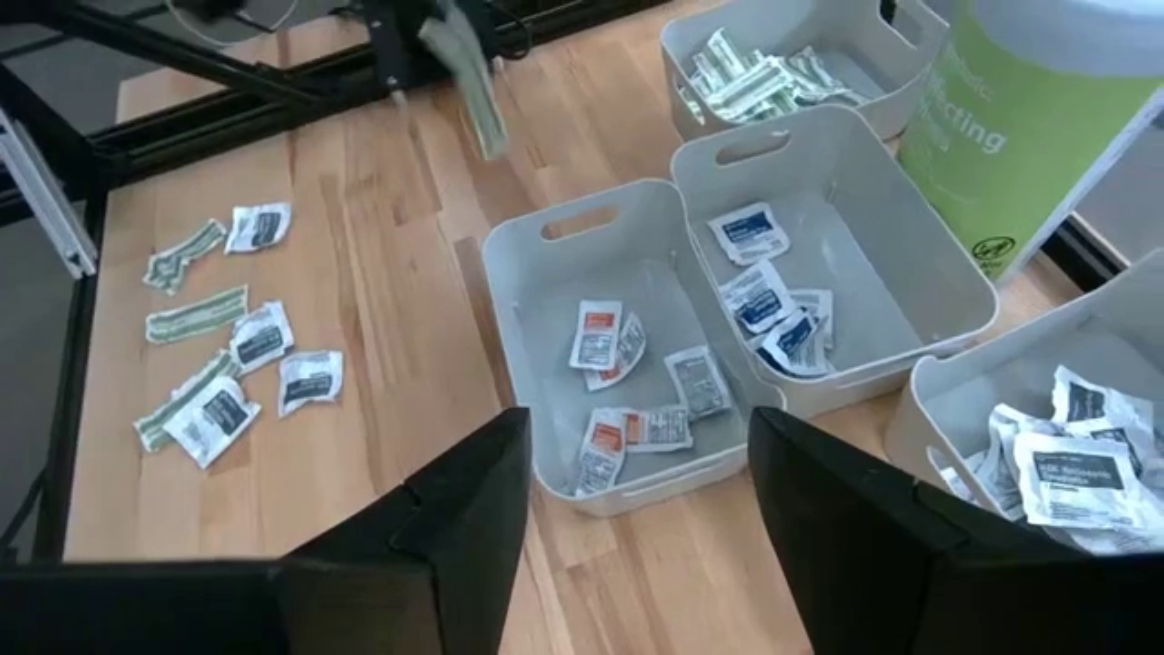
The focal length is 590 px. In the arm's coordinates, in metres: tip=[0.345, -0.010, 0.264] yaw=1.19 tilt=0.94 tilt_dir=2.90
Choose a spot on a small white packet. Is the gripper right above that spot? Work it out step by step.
Small white packet: pixel (601, 312)
Where the gripper would land: (696, 612)
Offset right in the image ≈ -0.053 m
Offset up in the image ≈ 0.203 m
Image right, in the arm's axes = (cos(yaw), sin(yaw)) = (cos(1.19), sin(1.19)) = (0.372, 0.928)
Image up, in the arm's axes = (-sin(yaw), cos(yaw)) = (-0.928, 0.372)
Move = offset right × image right + offset up × image up = -0.053 × (0.372, 0.928) + 0.203 × (-0.928, 0.372) = (-0.208, 0.026) m
Goal = tip + move = (0.345, -0.010) + (-0.208, 0.026) = (0.137, 0.016) m
Distance to move = √((-0.208)² + 0.026²) = 0.210 m
Lined up (within 0.02 m)? 0.210 ≥ 0.02, so no
